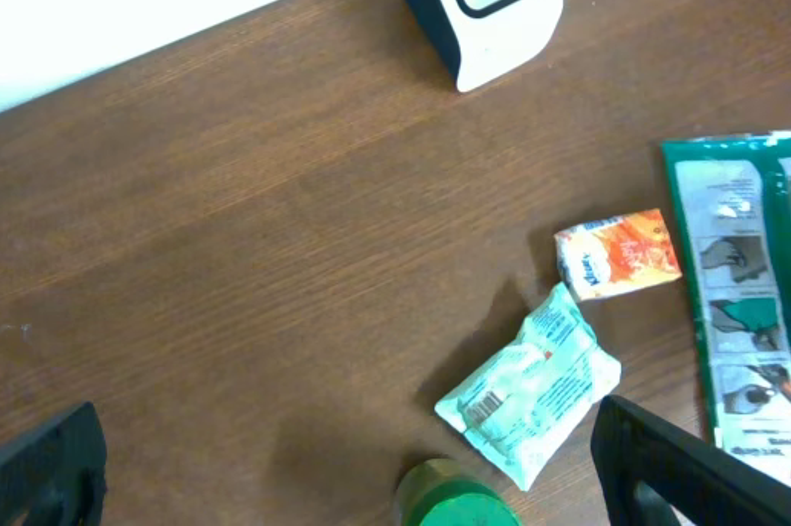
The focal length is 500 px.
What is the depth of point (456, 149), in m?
0.401
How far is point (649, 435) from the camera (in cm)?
8.0
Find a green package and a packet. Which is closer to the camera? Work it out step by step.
Green package: pixel (753, 182), depth ≈ 38.8 cm
Packet: pixel (514, 409), depth ≈ 34.0 cm
Comparison: 34.0 < 38.8
Answer: packet
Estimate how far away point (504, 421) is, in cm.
34.0
